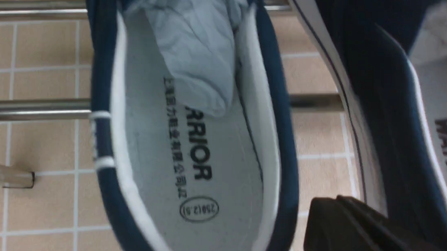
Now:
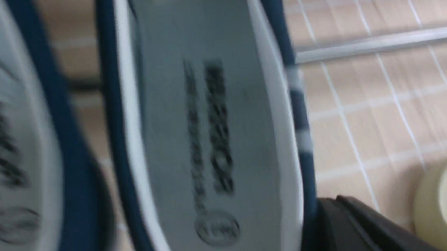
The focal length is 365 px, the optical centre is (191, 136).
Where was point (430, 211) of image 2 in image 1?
out of view
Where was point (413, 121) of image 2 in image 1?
out of view
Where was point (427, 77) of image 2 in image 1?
out of view
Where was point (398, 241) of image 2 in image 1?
on the gripper
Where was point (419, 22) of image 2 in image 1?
out of view
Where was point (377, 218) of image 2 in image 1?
on the gripper
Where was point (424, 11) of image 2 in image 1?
out of view
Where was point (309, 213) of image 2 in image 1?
on the gripper
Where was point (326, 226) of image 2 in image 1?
on the gripper
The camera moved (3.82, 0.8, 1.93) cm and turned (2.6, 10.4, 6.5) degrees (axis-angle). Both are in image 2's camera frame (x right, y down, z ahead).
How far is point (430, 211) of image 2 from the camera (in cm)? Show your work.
Match in image 1: out of view, so can't triangulate
Estimated depth ≈ 24.2 cm
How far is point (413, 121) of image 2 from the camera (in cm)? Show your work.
Match in image 1: out of view, so can't triangulate
Estimated depth ≈ 28.1 cm
